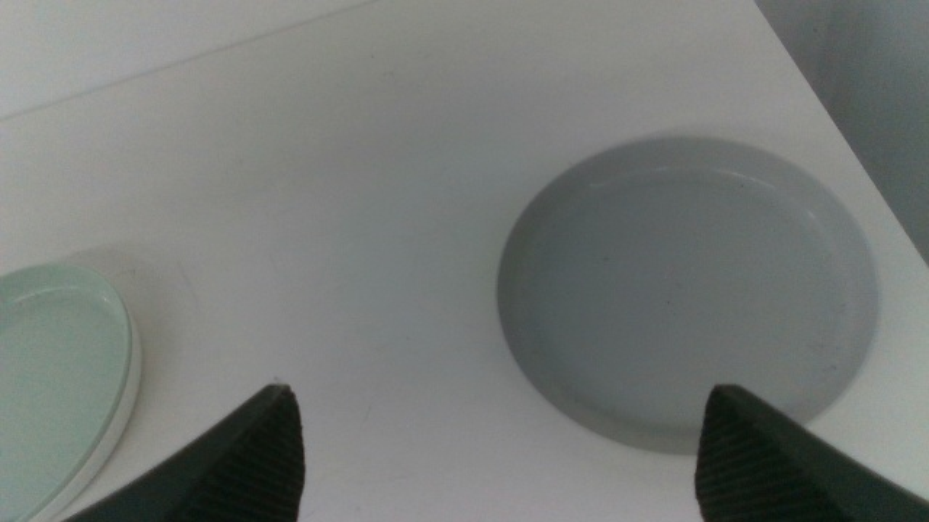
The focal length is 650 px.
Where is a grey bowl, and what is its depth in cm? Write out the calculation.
Position in the image: (690, 283)
Edge pixels: (507, 343), (864, 239)
Size in pixels = sqrt((864 - 507)^2 + (343 - 239)^2) = 372 px
Actual size: about 18.7 cm
Distance from the camera = focal length * actual size / size in pixels = 650 * 18.7 / 372 = 32.7 cm
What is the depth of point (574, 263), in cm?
37.8
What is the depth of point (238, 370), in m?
0.393
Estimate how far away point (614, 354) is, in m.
0.344
